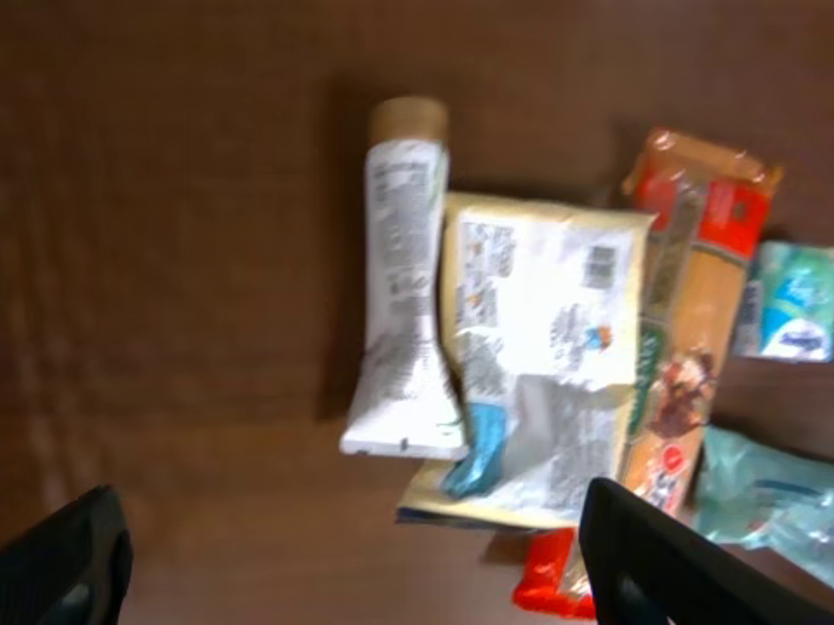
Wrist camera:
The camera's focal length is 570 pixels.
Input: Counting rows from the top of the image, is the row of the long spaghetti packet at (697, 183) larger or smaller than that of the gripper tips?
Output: smaller
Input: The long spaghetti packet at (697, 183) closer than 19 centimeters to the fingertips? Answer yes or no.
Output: no
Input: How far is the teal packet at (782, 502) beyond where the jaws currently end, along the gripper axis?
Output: 19 centimeters
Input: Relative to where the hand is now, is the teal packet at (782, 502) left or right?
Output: right
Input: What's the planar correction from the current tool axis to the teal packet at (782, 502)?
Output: 27 centimeters right / 19 centimeters down
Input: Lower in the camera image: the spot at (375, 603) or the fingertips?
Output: the spot at (375, 603)
